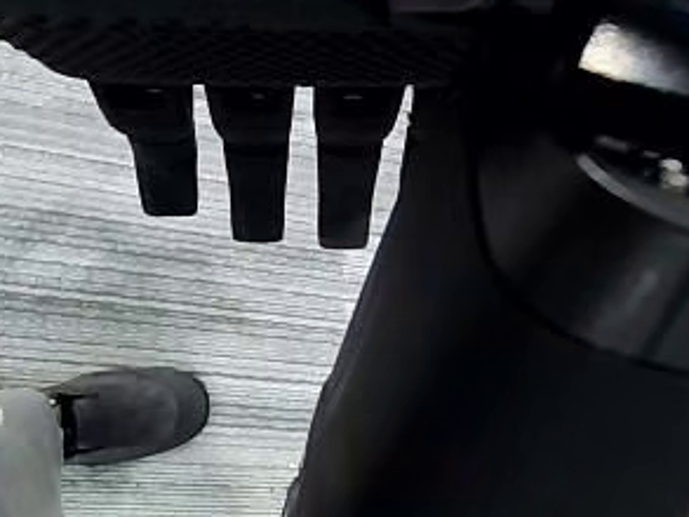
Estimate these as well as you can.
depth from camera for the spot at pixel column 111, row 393 501 mm.
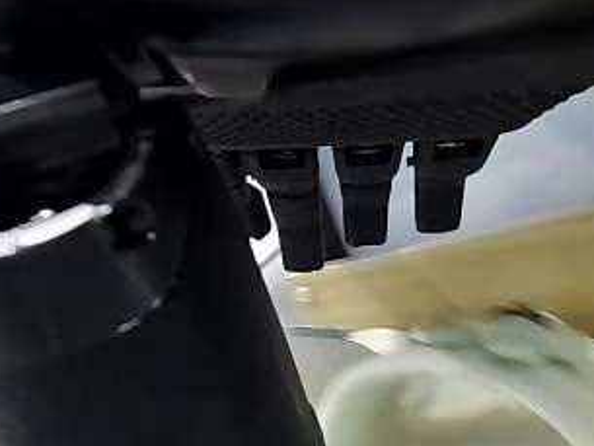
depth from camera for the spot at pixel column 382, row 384 166 mm.
